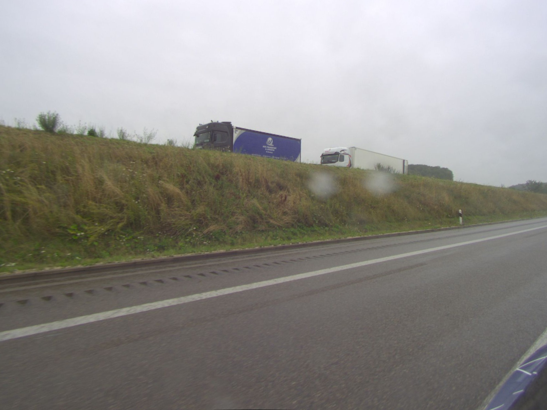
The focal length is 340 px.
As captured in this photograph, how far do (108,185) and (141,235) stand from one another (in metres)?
2.13

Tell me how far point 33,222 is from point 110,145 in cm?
655

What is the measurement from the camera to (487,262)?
8.71 m

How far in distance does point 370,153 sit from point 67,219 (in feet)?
118

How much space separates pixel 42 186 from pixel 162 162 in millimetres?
4969

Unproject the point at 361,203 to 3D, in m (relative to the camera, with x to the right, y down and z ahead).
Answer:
(5.74, -0.10, 22.46)

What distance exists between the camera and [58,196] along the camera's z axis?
1036 cm

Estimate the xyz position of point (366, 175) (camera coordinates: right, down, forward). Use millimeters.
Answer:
(7241, -2201, 26916)

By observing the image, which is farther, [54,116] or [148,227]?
[54,116]

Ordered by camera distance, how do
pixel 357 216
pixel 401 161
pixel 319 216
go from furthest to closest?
pixel 401 161
pixel 357 216
pixel 319 216

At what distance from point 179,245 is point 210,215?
2.08m

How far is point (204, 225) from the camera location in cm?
1282

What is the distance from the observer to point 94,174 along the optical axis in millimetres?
11504

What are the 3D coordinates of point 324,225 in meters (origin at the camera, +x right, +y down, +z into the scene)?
(2.56, 1.02, 17.51)

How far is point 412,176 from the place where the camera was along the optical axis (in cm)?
3613

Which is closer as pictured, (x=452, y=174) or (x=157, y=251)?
(x=157, y=251)

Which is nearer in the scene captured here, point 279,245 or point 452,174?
point 279,245

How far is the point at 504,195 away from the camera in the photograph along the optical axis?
1979 inches

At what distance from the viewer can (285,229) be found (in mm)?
15313

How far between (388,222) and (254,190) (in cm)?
964

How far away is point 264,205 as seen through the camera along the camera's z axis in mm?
14877

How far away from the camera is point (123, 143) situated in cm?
1574

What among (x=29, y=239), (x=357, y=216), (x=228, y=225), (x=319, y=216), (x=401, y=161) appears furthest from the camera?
(x=401, y=161)
